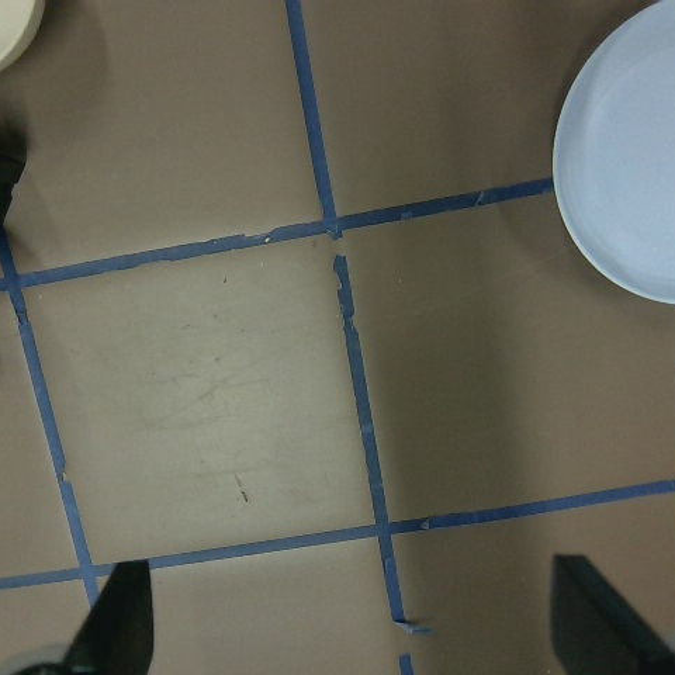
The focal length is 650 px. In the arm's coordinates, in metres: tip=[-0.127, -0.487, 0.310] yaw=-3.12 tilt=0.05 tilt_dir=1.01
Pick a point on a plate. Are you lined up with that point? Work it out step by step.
Plate: at (648, 127)
Going straight down, the gripper lands at: (327, 347)
Offset right in the image ≈ 0.221 m
Offset up in the image ≈ 0.151 m
Image right, in the arm's axes = (cos(yaw), sin(yaw)) = (cos(-3.12), sin(-3.12)) = (-1.000, -0.022)
Image up, in the arm's axes = (-sin(yaw), cos(yaw)) = (0.022, -1.000)
Move = offset right × image right + offset up × image up = 0.221 × (-1.000, -0.022) + 0.151 × (0.022, -1.000) = (-0.218, -0.156) m
Goal = tip + move = (-0.127, -0.487) + (-0.218, -0.156) = (-0.345, -0.643) m
Length of the move = √((-0.218)² + (-0.156)²) = 0.268 m
Lined up (within 0.02 m)? 0.268 ≥ 0.02, so no
